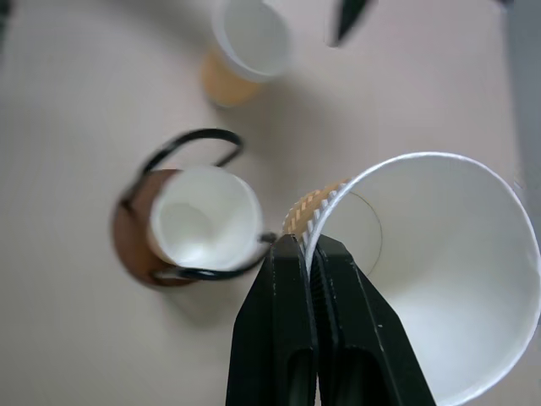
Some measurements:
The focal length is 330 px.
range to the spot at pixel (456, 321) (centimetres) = 10.6
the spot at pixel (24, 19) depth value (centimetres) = 27.8
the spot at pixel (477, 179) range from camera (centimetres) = 8.6
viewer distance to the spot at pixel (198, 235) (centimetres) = 27.6
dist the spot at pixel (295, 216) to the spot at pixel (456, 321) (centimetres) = 6.2
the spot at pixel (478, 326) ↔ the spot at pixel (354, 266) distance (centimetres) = 5.6
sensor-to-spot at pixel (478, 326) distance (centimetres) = 9.9
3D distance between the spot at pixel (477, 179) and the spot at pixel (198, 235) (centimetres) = 22.2
